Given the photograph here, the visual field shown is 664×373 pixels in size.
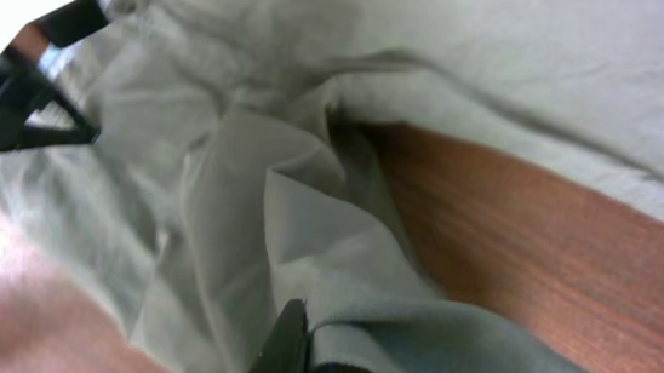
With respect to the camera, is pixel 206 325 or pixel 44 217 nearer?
pixel 206 325

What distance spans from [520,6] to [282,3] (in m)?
0.197

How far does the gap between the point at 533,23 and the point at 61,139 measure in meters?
0.385

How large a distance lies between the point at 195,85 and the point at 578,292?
1.081ft

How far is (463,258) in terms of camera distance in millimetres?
283

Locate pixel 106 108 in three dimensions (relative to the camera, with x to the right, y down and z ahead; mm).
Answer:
(-201, -69, 335)

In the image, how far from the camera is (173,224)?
0.308 metres

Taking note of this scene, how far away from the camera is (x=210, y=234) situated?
0.972ft

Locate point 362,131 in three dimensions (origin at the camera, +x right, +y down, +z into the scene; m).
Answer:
(0.024, -0.044, 0.311)

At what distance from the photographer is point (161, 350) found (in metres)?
0.282

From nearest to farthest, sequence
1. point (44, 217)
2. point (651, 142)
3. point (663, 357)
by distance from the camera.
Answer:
point (663, 357)
point (651, 142)
point (44, 217)

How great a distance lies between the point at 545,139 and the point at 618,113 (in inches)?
2.17

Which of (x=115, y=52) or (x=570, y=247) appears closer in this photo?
(x=570, y=247)

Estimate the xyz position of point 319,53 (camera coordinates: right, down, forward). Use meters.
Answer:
(-0.011, -0.112, 0.328)

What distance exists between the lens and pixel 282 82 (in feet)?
1.070

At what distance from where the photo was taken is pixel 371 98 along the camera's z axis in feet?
1.023

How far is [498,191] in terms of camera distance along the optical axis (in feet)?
0.954

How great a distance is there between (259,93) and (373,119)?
0.098 meters

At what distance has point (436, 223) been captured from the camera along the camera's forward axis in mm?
290

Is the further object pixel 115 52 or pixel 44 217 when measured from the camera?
pixel 115 52

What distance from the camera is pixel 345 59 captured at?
1.062ft

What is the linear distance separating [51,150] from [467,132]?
34.8cm

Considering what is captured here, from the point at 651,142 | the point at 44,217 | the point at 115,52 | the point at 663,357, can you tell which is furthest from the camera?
the point at 115,52
